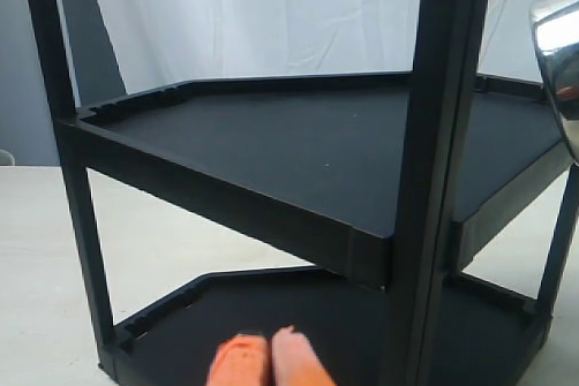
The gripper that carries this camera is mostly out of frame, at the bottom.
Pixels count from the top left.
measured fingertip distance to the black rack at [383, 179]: 15.3 cm.
